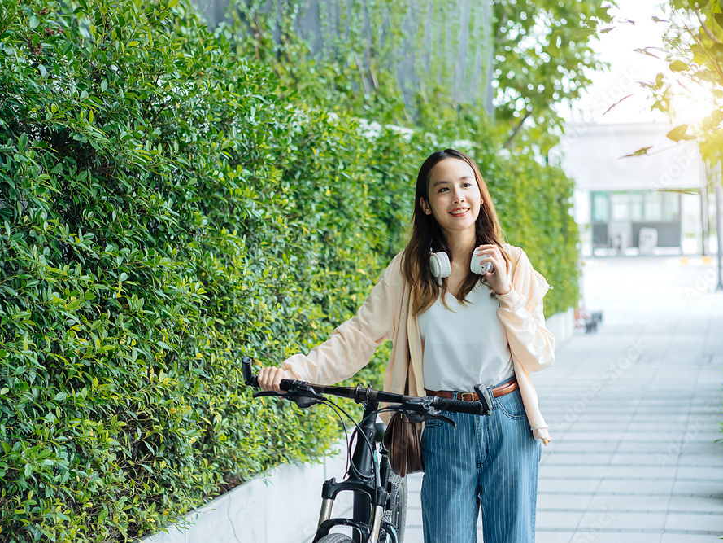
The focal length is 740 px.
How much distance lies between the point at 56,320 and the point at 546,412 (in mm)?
5669

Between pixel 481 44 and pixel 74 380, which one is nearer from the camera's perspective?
pixel 74 380

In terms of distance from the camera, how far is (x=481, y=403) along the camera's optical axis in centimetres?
191

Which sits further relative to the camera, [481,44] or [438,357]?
[481,44]

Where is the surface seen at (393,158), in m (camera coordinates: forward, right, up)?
(5.48, 0.23, 0.83)

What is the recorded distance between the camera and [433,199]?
2.27 meters

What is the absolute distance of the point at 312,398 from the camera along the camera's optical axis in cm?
202

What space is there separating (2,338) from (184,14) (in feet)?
6.62

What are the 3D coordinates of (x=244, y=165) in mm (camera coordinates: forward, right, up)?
(3529, -554, 500)

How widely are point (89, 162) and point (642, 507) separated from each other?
143 inches

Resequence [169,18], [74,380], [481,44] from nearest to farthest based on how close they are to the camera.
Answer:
[74,380] < [169,18] < [481,44]

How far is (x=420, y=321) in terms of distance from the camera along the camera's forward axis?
2.25m

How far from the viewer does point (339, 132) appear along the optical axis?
432 centimetres

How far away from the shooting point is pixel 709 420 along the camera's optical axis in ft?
21.2

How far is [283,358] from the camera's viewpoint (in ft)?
12.4

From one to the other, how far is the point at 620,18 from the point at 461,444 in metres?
1.28

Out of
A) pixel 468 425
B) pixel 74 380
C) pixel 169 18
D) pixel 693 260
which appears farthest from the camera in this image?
pixel 693 260

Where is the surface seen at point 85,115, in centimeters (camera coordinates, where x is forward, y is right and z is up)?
(252, -93, 53)

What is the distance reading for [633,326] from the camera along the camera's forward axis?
43.4 feet

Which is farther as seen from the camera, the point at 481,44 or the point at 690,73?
the point at 481,44

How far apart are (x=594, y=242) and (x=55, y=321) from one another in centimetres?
3179

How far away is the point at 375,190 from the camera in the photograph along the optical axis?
5.26m

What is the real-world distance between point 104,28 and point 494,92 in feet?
31.0
